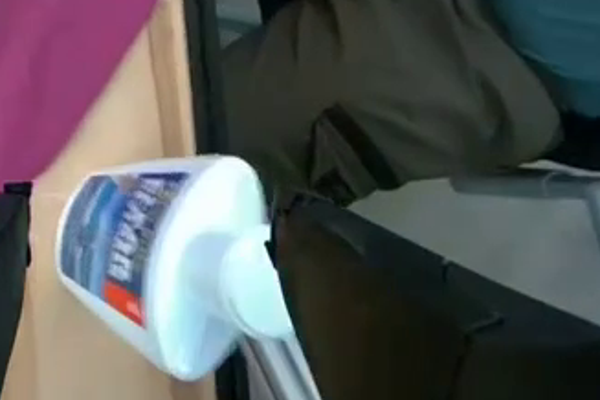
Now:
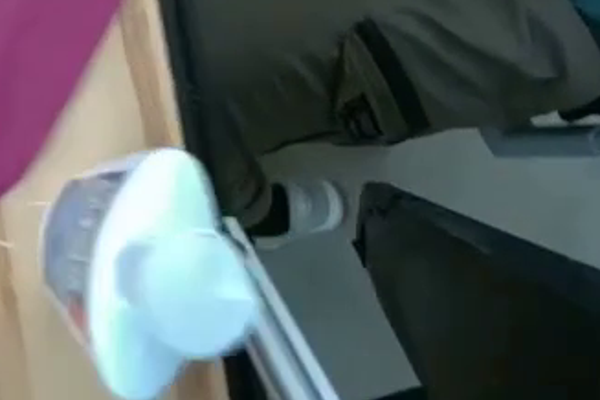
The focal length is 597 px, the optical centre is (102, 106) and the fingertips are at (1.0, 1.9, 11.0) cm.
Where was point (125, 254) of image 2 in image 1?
[188, 247]
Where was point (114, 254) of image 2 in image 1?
[178, 246]
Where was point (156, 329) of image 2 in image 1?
[229, 312]
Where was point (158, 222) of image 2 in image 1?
[221, 221]
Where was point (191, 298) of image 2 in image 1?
[268, 287]
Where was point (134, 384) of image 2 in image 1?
[192, 362]
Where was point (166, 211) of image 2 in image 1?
[229, 212]
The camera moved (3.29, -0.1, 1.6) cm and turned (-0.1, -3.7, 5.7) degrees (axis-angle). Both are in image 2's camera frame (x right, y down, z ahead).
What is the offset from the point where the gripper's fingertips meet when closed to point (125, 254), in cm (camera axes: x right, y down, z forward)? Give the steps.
Match in image 1: (188, 247)
Lens distortion: small
Corrected for the turn = (188, 247) rotated by (0.1, 3.7, -5.7) degrees = (241, 236)
Shift in x = 241 - 125 = 116 px
Pixels from centre = 241 - 102 = 139 px
Depth = (focal length * move right - pixels from centre * move ahead) / shift = (597 * 3.29 - 139 * 1.6) / 116 = (1964.13 - 222.4) / 116 = 1741.73 / 116 = 15.0 cm
Right of the camera = (x - centre x) * depth / focal length = (125 - 102) * 15.0 / 597 = 0.6 cm
Down from the camera = (y - centre y) * depth / focal length = (254 - 106) * 15.0 / 597 = 3.7 cm
From the fingertips = (right, down, depth) - fingertips = (0.6, 3.7, 15.0) - (1.0, 1.9, 11.0) = (-0.4, 1.8, 4.0) cm
Between the fingers? no
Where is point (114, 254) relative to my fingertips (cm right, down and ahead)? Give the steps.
Match in image 1: (178, 246)
Lens distortion: small
Corrected for the turn = (178, 246) rotated by (0.1, 3.7, -5.7) degrees = (231, 236)
Shift in x = 231 - 114 = 117 px
Pixels from centre = 231 - 102 = 129 px
Depth = (focal length * move right - pixels from centre * move ahead) / shift = (597 * 3.29 - 129 * 1.6) / 117 = (1964.13 - 206.4) / 117 = 1757.73 / 117 = 15.0 cm
Right of the camera = (x - centre x) * depth / focal length = (114 - 102) * 15.0 / 597 = 0.3 cm
Down from the camera = (y - centre y) * depth / focal length = (254 - 106) * 15.0 / 597 = 3.7 cm
From the fingertips = (right, down, depth) - fingertips = (0.3, 3.7, 15.0) - (1.0, 1.9, 11.0) = (-0.7, 1.8, 4.0) cm
Between the fingers? no
